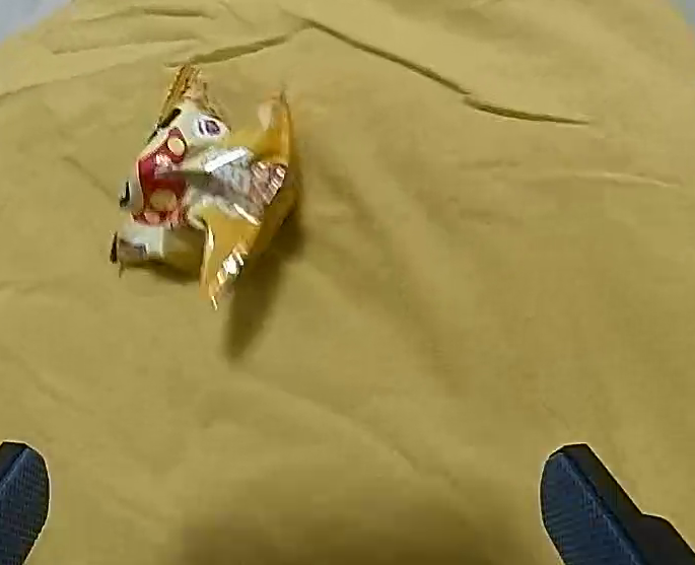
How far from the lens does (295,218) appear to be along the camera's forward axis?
214 mm

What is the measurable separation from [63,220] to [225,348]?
0.279ft

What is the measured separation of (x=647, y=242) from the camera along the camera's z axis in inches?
7.58

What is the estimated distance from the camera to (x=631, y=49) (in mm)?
199

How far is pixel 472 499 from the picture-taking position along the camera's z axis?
19.5 cm

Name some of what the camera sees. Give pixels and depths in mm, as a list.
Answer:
- crumpled yellow snack packet [211, 186]: 205 mm

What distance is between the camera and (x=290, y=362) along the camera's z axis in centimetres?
21.0

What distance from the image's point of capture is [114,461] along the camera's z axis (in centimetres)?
21.7

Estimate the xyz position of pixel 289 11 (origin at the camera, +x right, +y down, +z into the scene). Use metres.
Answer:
(-0.020, -0.102, 0.220)

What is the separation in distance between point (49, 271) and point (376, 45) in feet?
0.50

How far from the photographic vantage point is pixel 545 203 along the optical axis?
0.653 ft

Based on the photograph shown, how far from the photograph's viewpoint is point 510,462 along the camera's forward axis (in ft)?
0.64

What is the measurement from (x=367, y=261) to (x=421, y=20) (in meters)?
0.09

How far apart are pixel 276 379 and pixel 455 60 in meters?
0.13

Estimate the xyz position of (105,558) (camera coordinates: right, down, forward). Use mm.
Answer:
(-92, 108, 214)
